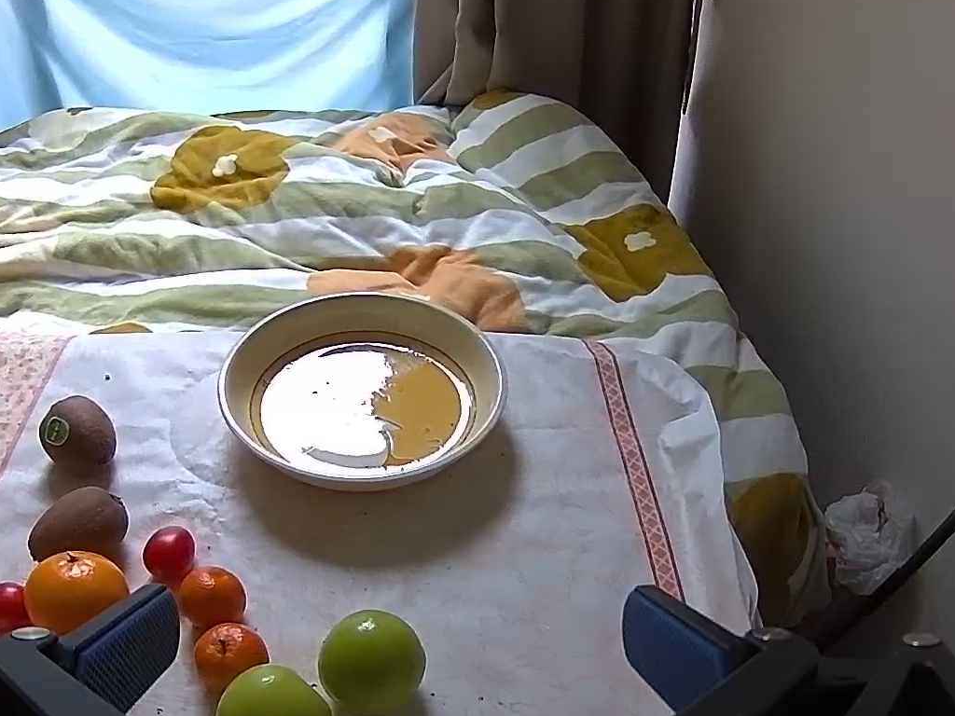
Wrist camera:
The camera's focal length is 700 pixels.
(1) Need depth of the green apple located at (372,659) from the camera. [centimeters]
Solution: 32.1 centimeters
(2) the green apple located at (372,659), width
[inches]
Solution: 2.0 inches
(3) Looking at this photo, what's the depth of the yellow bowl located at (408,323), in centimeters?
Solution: 54.9 centimeters
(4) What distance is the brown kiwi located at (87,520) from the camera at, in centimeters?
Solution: 38.8 centimeters
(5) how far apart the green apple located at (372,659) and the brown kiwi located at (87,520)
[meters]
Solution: 0.195 meters
